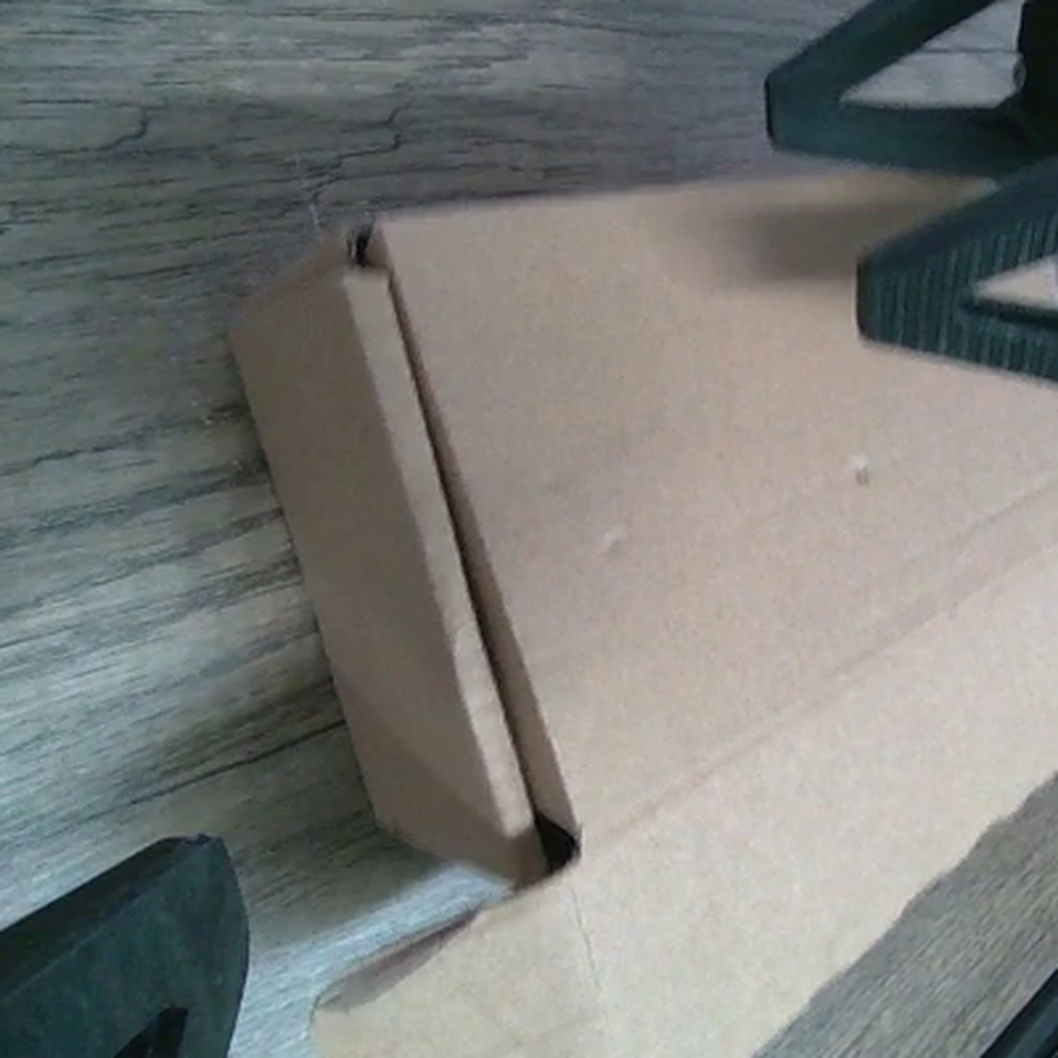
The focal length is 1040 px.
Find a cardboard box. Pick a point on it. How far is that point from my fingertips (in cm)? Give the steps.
Where the fingertips would meet: pixel (689, 894), depth ≈ 9.5 cm
Cardboard box: pixel (710, 588), depth ≈ 16.6 cm
Forward = object depth - fingertip depth = 16.6 - 9.5 = 7.1 cm
Right of the fingertips ≈ 0.4 cm
Down from the fingertips ≈ -2.3 cm
Straight-line distance = sqrt(forward^2 + right^2 + down^2) = sqrt(7.1^2 + 0.4^2 + (-2.3)^2) = 7.5 cm
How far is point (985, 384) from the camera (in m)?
0.223
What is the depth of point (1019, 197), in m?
0.150
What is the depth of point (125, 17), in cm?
16.4
